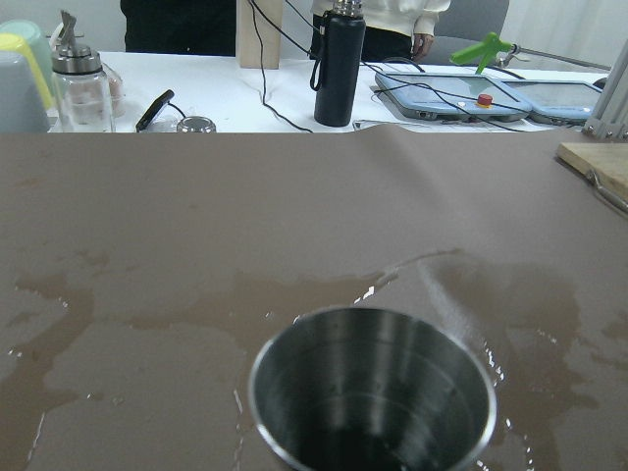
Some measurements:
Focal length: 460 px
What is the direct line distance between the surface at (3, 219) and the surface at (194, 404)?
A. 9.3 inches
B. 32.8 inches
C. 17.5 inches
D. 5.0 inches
A

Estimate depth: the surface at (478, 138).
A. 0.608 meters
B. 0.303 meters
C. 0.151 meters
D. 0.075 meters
A

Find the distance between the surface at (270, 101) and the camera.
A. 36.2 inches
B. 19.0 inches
A

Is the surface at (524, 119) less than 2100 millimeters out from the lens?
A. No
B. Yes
B

